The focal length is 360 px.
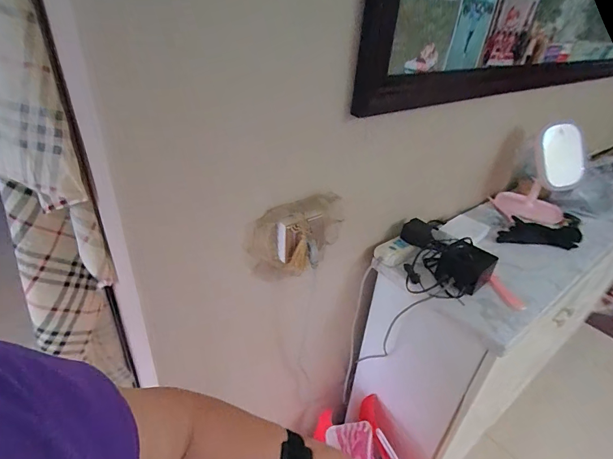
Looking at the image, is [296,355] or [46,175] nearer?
[46,175]

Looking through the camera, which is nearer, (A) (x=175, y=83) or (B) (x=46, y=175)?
(A) (x=175, y=83)

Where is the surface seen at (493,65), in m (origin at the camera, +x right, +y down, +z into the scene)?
(0.441, -0.386, 0.860)

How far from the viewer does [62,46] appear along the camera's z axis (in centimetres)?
44.1

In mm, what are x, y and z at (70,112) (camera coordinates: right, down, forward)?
(-314, -155, 486)

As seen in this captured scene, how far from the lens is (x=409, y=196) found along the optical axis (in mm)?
856

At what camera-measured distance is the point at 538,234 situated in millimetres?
972

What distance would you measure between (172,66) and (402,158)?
53.6 cm

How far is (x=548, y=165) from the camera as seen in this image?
104.7cm

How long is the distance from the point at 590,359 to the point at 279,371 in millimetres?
1562

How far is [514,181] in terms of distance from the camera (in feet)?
3.946

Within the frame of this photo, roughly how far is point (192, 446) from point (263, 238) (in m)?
0.357

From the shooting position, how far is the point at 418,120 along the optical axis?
2.413ft

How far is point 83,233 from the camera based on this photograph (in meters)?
0.602

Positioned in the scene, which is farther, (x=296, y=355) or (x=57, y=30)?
(x=296, y=355)

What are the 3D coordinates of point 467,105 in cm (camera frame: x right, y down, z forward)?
(38.6, -29.7, 87.3)

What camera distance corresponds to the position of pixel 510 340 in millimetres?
688

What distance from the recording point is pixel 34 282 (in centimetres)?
63.8

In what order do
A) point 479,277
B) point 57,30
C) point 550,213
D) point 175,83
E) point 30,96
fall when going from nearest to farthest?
point 175,83 < point 57,30 < point 30,96 < point 479,277 < point 550,213

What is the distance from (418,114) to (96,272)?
67.2 centimetres

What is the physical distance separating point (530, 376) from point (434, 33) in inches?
50.99

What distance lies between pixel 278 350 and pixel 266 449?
610mm

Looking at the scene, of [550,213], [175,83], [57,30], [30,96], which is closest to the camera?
[175,83]
